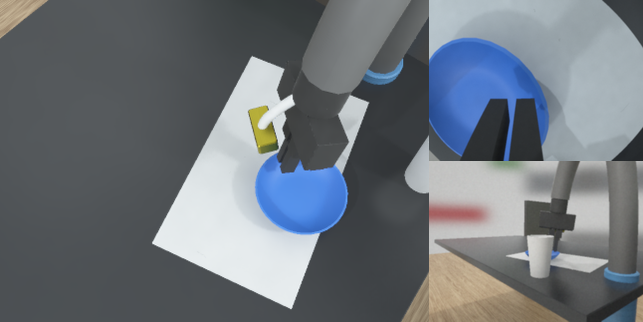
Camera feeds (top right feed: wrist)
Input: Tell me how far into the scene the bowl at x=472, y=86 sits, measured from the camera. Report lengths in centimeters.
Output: I'd say 11.1 cm.
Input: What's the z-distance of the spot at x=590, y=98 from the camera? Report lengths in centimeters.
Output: 11.7 cm from the camera.
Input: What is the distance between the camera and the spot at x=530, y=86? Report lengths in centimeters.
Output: About 9.1 cm from the camera.
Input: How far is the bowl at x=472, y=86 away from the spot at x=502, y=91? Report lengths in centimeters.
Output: Around 3.5 cm, point to point.
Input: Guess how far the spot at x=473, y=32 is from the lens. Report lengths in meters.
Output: 0.102 m.
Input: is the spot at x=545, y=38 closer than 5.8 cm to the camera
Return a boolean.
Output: false
